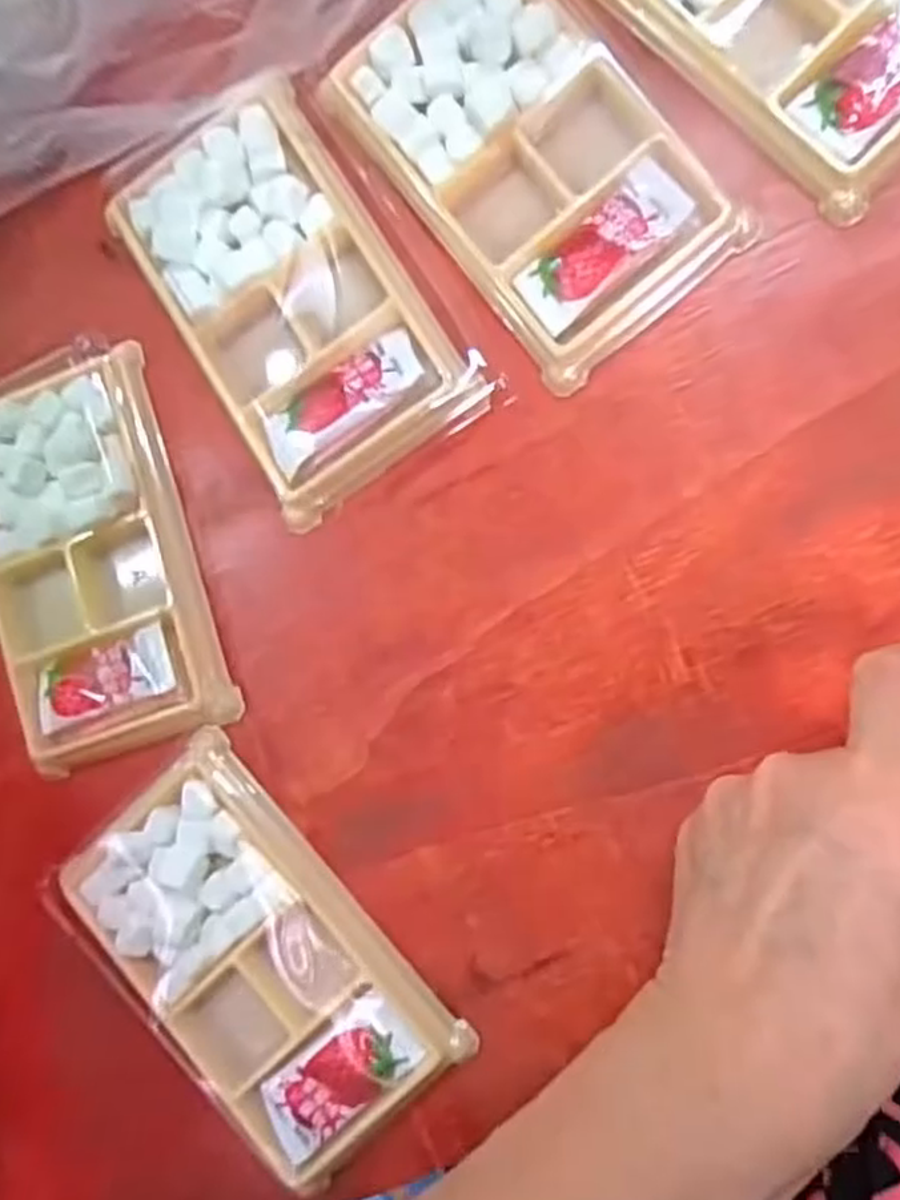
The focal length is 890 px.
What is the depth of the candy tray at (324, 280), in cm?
28.9
